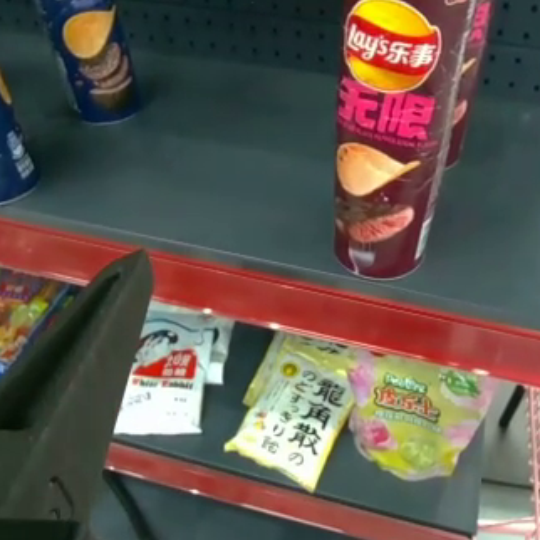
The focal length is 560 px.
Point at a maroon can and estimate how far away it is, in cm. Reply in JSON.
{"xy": [408, 20], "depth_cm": 24.9}
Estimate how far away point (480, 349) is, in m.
0.370
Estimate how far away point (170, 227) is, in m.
0.420
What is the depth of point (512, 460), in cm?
127.9
